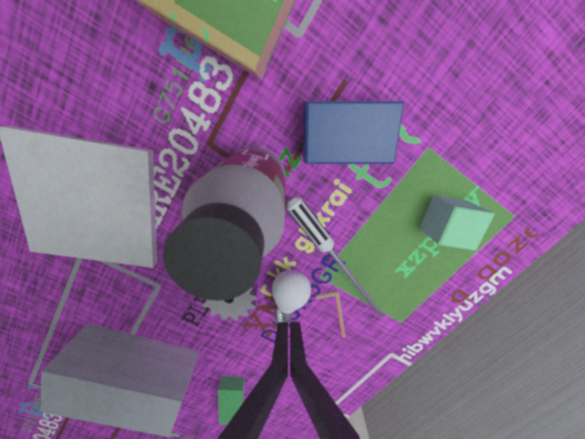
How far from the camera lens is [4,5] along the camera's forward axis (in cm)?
13.7

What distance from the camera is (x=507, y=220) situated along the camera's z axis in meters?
0.193

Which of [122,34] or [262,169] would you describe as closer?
[262,169]

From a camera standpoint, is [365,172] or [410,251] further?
[410,251]

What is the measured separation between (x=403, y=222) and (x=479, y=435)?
53.5 centimetres

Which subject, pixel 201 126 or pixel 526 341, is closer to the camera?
pixel 201 126

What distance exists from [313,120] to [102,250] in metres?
0.180

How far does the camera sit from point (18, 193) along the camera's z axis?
0.560 feet

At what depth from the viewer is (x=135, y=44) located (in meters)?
0.145

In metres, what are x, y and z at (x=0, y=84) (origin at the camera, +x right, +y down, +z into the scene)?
(-0.176, -0.081, 0.151)

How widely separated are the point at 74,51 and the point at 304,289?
0.673ft

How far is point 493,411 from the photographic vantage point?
1.500ft

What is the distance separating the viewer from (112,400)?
0.197 metres

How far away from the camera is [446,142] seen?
16.9 cm

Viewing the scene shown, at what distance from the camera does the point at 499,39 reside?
147 millimetres

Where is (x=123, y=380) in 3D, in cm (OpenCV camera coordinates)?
(-13.2, 12.7, 19.7)

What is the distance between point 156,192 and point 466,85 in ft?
0.709

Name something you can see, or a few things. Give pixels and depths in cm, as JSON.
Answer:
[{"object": "bulb", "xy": [290, 294], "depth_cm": 18.1}, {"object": "block", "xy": [351, 132], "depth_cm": 13.8}, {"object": "hex key", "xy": [338, 308], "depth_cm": 22.0}, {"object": "screwdriver", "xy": [322, 240], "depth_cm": 18.2}, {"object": "tile", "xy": [83, 196], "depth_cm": 17.2}, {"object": "bottle", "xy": [228, 226], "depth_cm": 7.3}]
